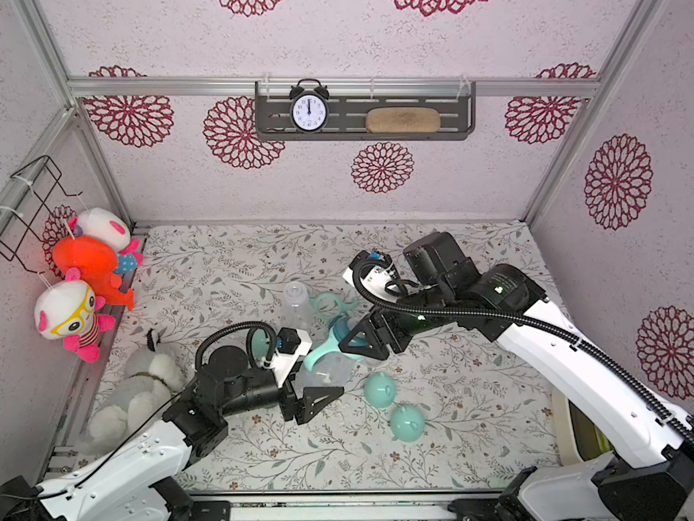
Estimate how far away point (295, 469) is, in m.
0.82
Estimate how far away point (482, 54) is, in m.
0.91
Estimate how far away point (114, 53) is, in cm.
90.1
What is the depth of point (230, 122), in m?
1.03
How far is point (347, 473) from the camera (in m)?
0.81
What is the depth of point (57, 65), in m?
0.89
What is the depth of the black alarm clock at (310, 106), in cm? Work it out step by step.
Edge pixels: (310, 77), (310, 134)
Physical span ≈ 12.6 cm
Apparent span = 134 - 77 = 57 px
Focal length ≈ 420 px
Depth = focal length · physical span / apparent span = 420 · 12.6 / 57 = 92.8 cm
